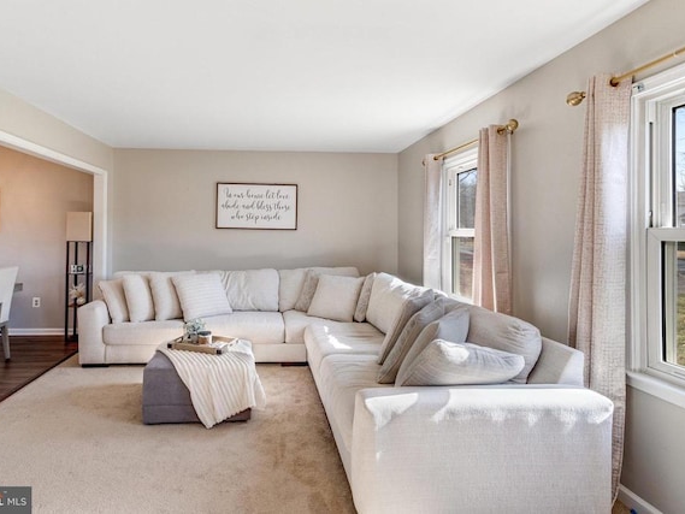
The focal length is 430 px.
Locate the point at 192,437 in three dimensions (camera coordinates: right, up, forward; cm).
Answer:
(-92, -110, 263)

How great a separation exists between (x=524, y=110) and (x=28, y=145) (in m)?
3.62

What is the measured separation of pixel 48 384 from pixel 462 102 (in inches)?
157

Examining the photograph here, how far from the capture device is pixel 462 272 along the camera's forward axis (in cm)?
386

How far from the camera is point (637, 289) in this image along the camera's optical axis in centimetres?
195

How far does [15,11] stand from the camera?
196 centimetres

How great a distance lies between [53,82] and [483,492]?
347cm

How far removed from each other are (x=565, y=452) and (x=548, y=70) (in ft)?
6.59

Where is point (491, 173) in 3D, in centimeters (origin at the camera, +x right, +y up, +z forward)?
(96, 54, 282)

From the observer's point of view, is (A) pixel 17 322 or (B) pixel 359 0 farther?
(A) pixel 17 322

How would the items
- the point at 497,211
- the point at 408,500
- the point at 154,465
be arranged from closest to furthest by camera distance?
the point at 408,500 → the point at 154,465 → the point at 497,211

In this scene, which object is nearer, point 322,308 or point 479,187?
point 479,187

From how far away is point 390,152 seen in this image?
17.4ft

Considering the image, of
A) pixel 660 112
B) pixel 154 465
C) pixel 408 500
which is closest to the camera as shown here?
pixel 408 500

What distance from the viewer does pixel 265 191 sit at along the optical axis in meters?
5.18

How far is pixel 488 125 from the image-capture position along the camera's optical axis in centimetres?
316

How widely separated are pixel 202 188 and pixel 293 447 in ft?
11.5

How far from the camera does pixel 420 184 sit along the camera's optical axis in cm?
458

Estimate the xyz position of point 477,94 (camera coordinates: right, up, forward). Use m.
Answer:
(0.95, 1.15, 3.10)

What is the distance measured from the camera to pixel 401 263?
17.2 feet

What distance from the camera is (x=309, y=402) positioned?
3.22 m

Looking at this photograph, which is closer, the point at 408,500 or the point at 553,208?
the point at 408,500

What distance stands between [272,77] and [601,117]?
1.88 meters
